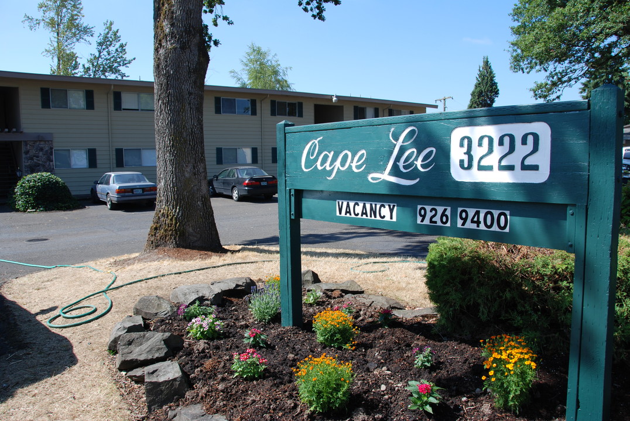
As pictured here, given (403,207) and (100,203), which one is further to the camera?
(100,203)

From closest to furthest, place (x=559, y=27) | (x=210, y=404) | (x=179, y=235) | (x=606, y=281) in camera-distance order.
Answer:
1. (x=606, y=281)
2. (x=210, y=404)
3. (x=179, y=235)
4. (x=559, y=27)

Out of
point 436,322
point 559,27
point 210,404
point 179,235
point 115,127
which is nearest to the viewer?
point 210,404

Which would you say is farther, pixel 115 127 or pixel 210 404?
pixel 115 127

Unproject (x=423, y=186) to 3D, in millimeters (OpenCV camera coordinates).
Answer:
(759, -170, 3311)

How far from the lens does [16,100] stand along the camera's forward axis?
20.9 m

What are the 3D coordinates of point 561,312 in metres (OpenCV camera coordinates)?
(1.80, 0.75, 3.47)

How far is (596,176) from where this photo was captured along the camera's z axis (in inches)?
98.2

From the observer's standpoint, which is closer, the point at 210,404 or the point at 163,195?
the point at 210,404

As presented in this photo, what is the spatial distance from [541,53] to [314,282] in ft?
57.1

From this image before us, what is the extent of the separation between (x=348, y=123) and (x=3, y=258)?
8591 millimetres

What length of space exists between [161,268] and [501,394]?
5.61 metres

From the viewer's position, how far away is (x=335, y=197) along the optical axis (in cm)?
407

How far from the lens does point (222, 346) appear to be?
4.20 meters

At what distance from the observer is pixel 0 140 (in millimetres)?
19109

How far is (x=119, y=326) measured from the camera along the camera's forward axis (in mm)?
4586

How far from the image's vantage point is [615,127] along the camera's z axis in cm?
241

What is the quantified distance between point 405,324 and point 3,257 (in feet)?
28.2

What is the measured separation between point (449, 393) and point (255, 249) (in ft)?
21.5

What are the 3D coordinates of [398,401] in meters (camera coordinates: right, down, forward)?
(0.55, 1.26, 3.12)

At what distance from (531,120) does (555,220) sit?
0.59 metres

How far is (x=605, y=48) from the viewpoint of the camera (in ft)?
59.3

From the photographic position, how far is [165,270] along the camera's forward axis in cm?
714
